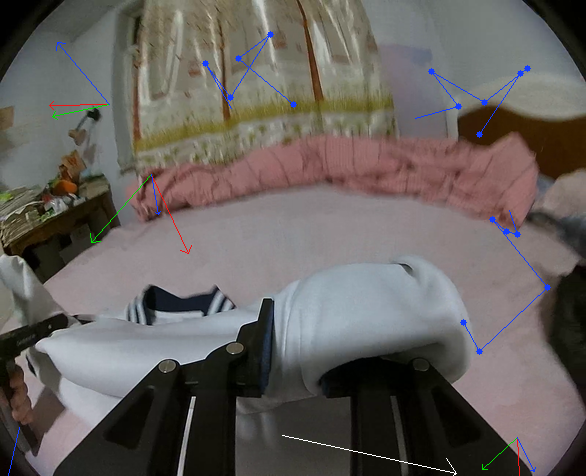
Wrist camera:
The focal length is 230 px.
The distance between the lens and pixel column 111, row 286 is 37.6 cm.
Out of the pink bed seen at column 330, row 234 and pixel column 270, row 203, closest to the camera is the pink bed seen at column 330, row 234.
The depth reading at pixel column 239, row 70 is 88.3 cm.
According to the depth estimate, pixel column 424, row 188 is 56.2 cm from the camera.
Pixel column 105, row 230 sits 122.5 cm from the camera.
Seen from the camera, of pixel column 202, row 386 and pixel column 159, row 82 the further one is pixel column 159, row 82.
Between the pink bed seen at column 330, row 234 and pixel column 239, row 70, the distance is 105.1 cm.
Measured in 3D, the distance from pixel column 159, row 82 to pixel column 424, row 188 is 141.9 cm.
